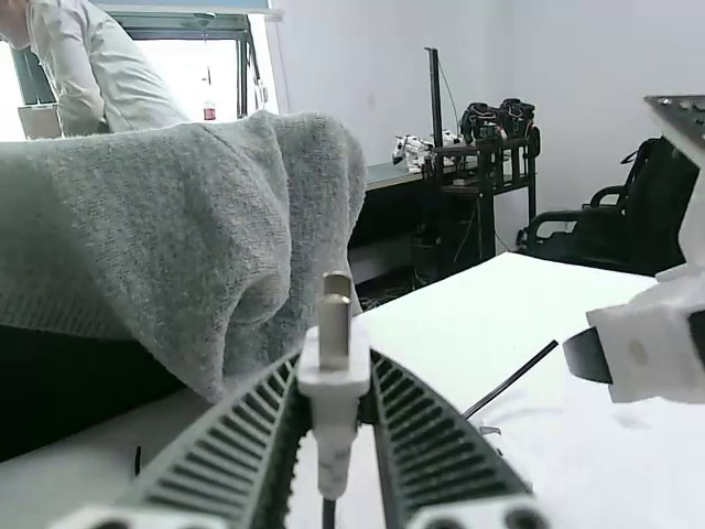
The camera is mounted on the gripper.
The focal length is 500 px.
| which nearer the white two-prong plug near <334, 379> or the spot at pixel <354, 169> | the white two-prong plug near <334, 379> |
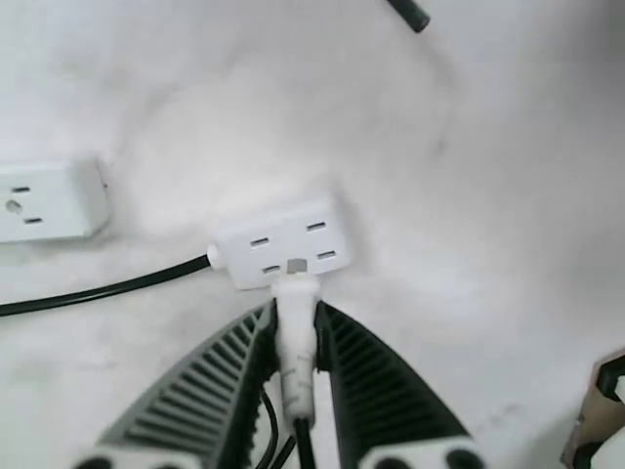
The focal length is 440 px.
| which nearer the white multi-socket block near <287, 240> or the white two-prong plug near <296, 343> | the white two-prong plug |
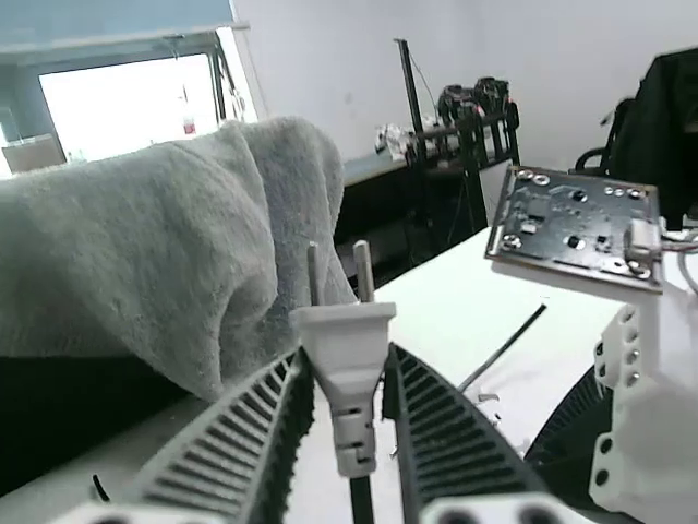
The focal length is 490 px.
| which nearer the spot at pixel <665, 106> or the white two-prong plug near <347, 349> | the white two-prong plug near <347, 349> |
